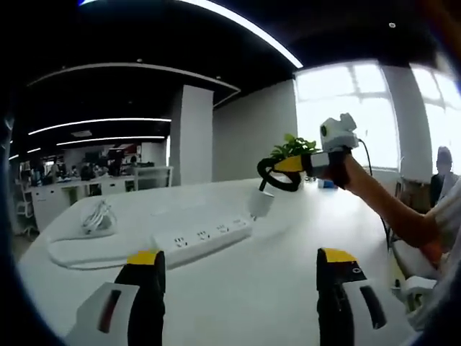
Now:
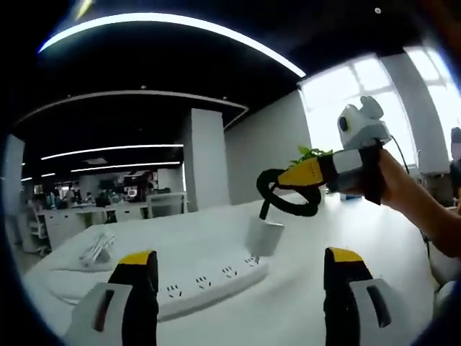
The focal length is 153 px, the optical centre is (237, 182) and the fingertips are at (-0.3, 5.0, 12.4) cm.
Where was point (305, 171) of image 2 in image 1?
[292, 163]
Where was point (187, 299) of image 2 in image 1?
[191, 249]
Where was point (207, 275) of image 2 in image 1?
[206, 230]
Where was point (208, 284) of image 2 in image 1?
[207, 236]
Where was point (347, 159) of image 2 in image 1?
[320, 158]
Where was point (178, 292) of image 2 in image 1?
[184, 242]
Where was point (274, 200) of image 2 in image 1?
[269, 179]
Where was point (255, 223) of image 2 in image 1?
[256, 193]
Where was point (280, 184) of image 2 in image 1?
[275, 169]
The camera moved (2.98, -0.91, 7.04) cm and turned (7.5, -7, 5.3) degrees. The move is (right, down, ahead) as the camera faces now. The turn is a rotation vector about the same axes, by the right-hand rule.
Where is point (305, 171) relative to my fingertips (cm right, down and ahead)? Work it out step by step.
Match in image 1: (292, 163)
Lens distortion: small
With the camera's turn undone = (292, 163) rotated by (-7.5, 7, -5.3) degrees = (312, 177)
Shift in x = 312 − 305 = 7 px, too small to triangulate
Depth ≈ 15.5 cm
Right of the camera ≈ 7.4 cm
Down from the camera ≈ -1.1 cm
From the fingertips = (right, down, depth) − fingertips = (7.4, -1.1, 15.5) − (-0.3, 5.0, 12.4) = (7.7, -6.1, 3.1) cm
Between the fingers? no
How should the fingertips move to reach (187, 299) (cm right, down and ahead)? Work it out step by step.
Match in image 1: (191, 249)
Lens distortion: too large to triangulate
Depth ≈ 14.7 cm
Right of the camera ≈ -6.5 cm
Down from the camera ≈ 15.1 cm
From the fingertips = (right, down, depth) − fingertips = (-6.5, 15.1, 14.7) − (-0.3, 5.0, 12.4) = (-6.2, 10.1, 2.3) cm
Between the fingers? no
